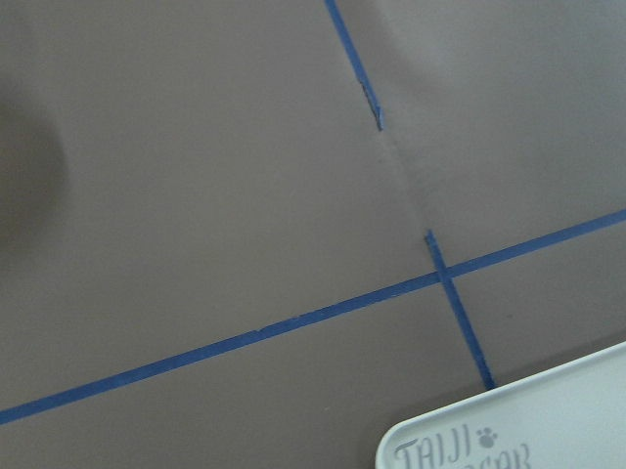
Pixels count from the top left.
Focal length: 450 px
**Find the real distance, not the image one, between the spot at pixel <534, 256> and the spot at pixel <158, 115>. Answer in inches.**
14.2

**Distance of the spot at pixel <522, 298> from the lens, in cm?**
39.5

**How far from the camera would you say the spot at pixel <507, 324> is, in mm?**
388

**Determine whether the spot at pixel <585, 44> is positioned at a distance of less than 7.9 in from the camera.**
No.

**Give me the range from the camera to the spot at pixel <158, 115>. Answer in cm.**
41.6

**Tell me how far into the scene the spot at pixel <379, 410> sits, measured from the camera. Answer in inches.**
14.3

